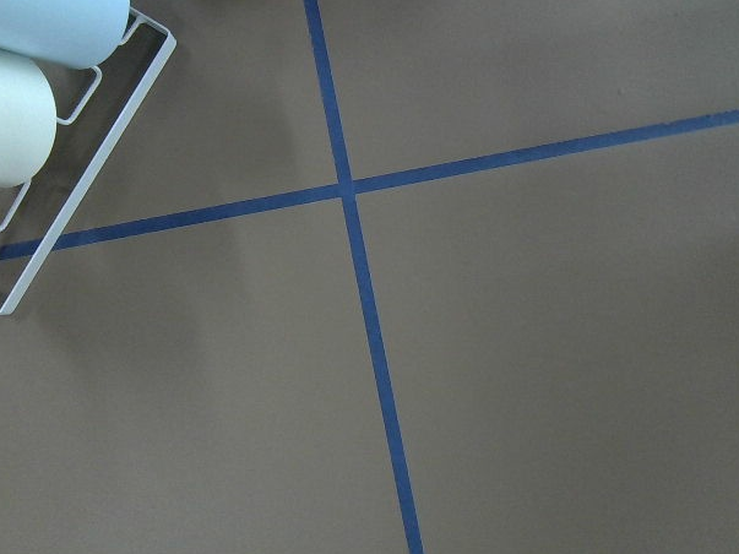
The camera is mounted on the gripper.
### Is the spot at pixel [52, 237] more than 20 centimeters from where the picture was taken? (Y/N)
Y

